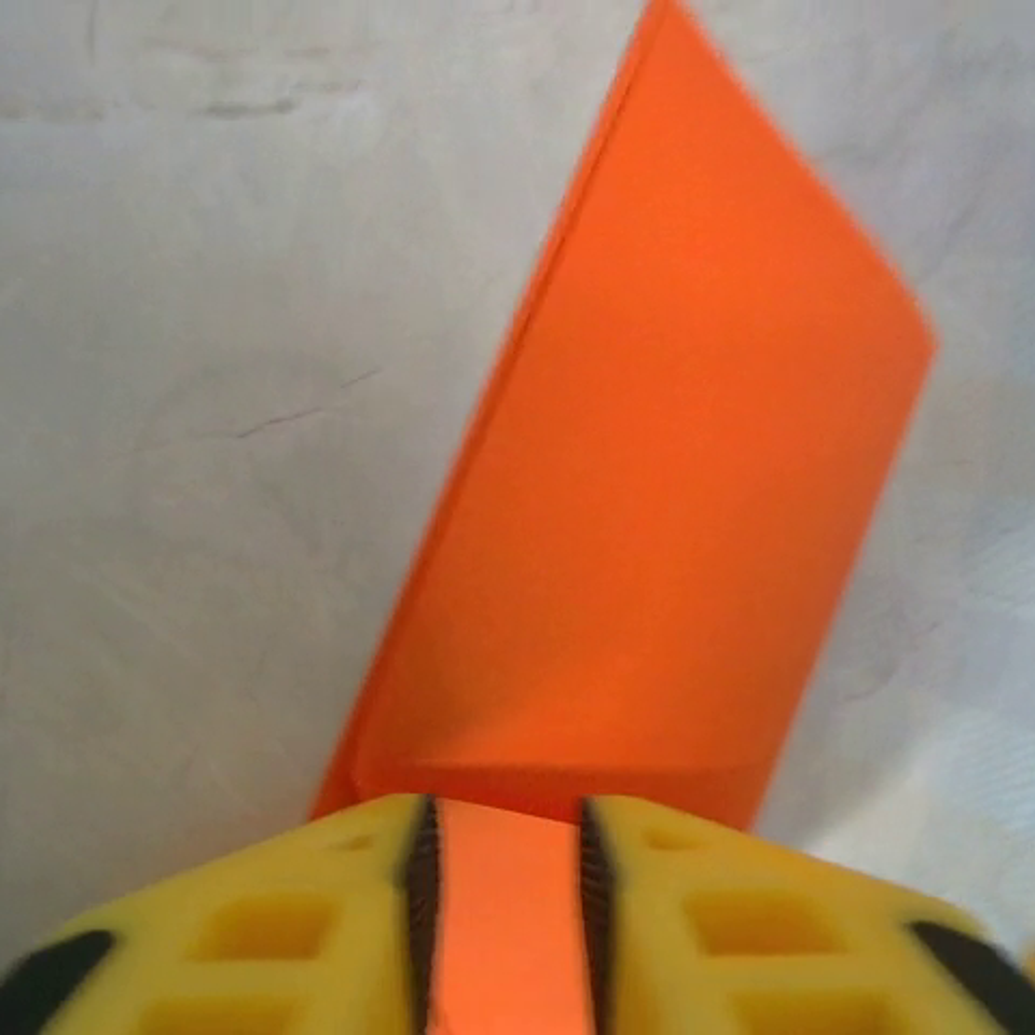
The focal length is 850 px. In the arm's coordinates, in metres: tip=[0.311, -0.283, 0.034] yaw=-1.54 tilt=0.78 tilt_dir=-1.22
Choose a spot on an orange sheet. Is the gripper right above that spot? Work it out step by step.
Orange sheet: pixel (626, 583)
Where the gripper would land: (429, 791)
Gap right in the picture ≈ 0.036 m
Gap up in the picture ≈ 0.019 m
Picture right, in the arm's axes = (cos(yaw), sin(yaw)) = (cos(-1.54), sin(-1.54)) = (0.031, -1.000)
Picture up, in the arm's axes = (-sin(yaw), cos(yaw)) = (1.000, 0.031)
Move = gap right × picture right + gap up × picture up = 0.036 × (0.031, -1.000) + 0.019 × (1.000, 0.031) = (0.020, -0.035) m
Target = tip + move = (0.311, -0.283) + (0.020, -0.035) = (0.331, -0.318) m
Length of the move = √(0.020² + (-0.035)²) = 0.040 m
Lined up (within 0.02 m)? 0.040 ≥ 0.02, so no
